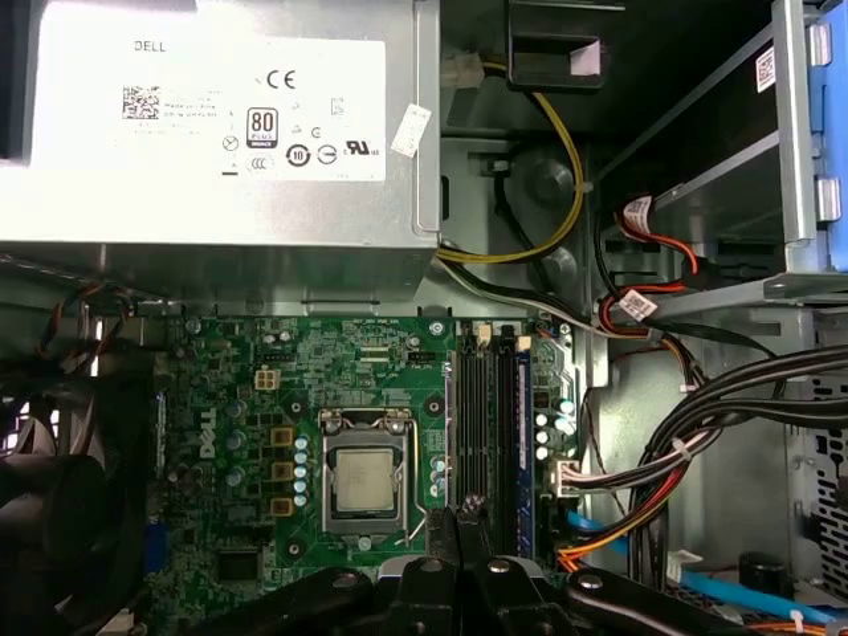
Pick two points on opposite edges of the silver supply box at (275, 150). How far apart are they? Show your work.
True size ≈ 11.6 cm
Edge pixels: (23, 150), (437, 150)
Size in the image = 437 - 23 = 414 px
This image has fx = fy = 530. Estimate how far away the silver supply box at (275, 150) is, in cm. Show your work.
Distance from the camera = focal length × true size / size in the image = 530 × 11.6 / 414 = 14.9 cm
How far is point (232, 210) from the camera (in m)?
0.148
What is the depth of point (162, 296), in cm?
26.7
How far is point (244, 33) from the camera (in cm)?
15.1
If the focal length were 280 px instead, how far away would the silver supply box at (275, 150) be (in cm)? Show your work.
Distance from the camera = focal length × true size / size in the image = 280 × 11.6 / 414 = 7.8 cm
